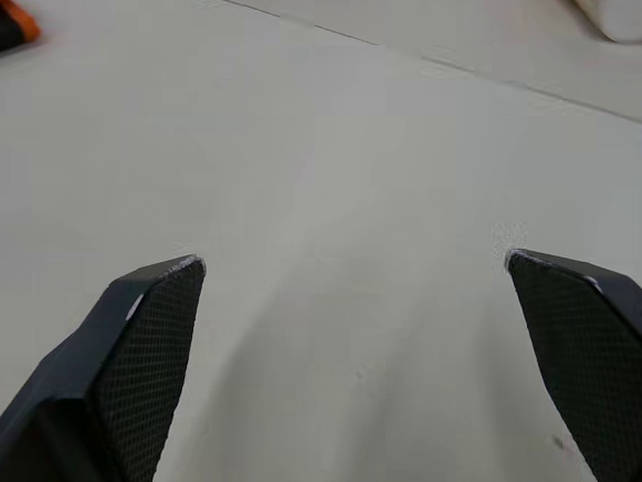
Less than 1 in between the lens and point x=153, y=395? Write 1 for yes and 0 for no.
0

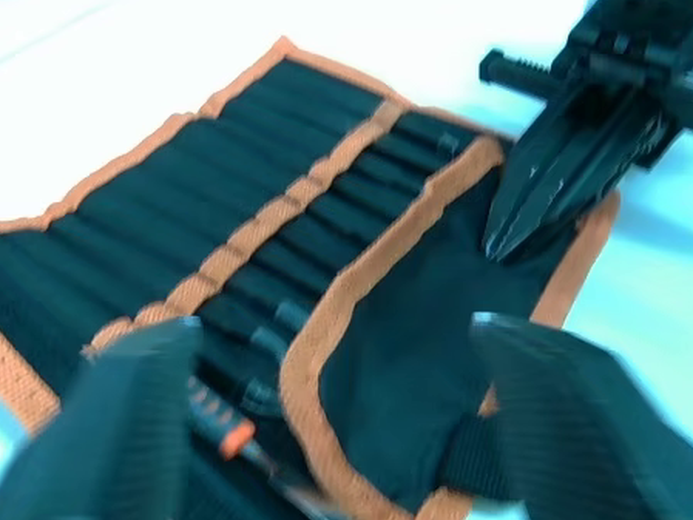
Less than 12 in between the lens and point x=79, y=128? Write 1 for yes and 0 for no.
1

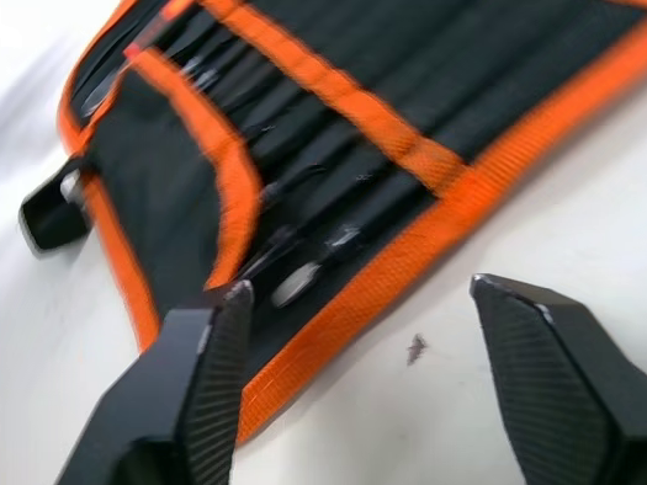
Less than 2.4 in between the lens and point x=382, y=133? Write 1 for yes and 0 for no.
0

